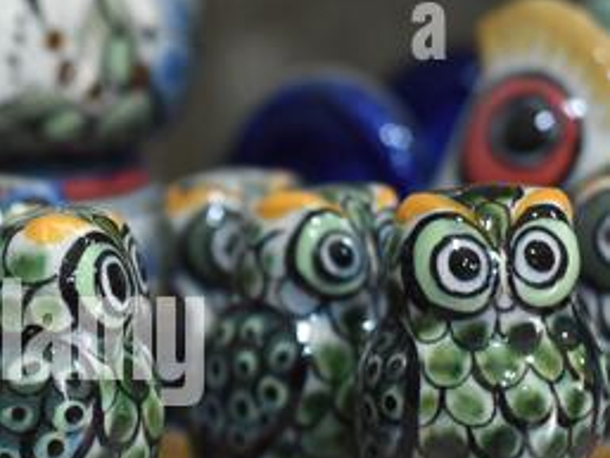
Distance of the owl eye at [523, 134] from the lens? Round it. 69 cm
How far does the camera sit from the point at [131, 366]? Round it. 61 cm
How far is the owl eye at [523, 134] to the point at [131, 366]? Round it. 12 cm
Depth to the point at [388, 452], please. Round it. 62 cm
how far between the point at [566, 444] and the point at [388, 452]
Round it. 3 cm
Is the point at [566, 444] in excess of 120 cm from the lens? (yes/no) No
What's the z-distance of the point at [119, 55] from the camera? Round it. 69 cm
